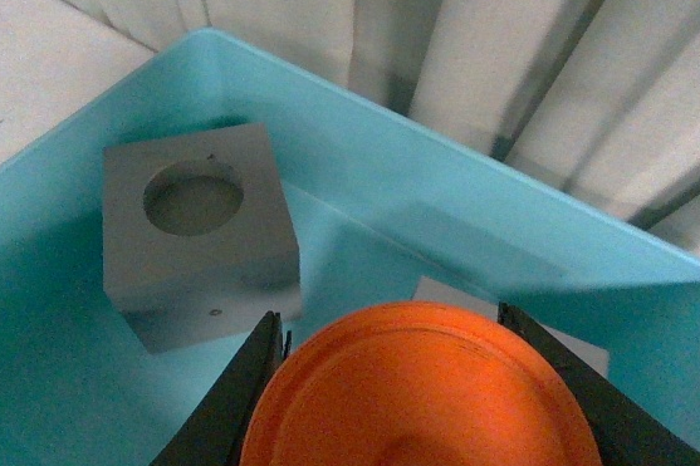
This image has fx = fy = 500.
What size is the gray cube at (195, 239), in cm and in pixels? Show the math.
True span ≈ 11.5 cm
Edge pixels: (178, 138), (213, 337)
Span in pixels = sqrt((213 - 178)^2 + (337 - 138)^2) = 202 px
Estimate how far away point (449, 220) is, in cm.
29.9
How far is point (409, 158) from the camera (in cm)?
28.7
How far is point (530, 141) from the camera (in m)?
0.266
